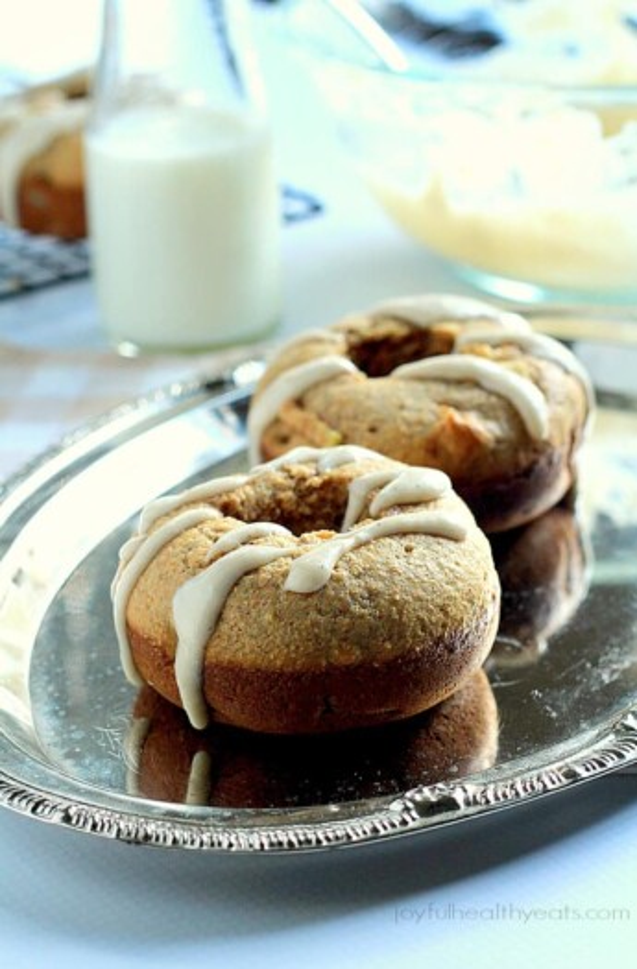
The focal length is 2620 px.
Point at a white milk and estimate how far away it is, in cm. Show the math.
Position in the image: (183, 227)
Endpoints: (170, 107), (196, 347)
Size in pixels = √((196 − 170)² + (347 − 107)²) = 241 px
Real size ≈ 7.4 cm
Depth = focal length × real size ÷ size in pixels = 2620 × 7.4 ÷ 241 = 80.4 cm
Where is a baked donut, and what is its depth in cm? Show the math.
Position in the image: (309, 595)
Endpoints: (117, 613), (497, 580)
Size in pixels = √((497 − 117)² + (613 − 580)²) = 381 px
Real size ≈ 8.2 cm
Depth = focal length × real size ÷ size in pixels = 2620 × 8.2 ÷ 381 = 56.4 cm
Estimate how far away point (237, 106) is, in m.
0.809
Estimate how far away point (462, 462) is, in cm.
63.9
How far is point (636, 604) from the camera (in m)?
0.620
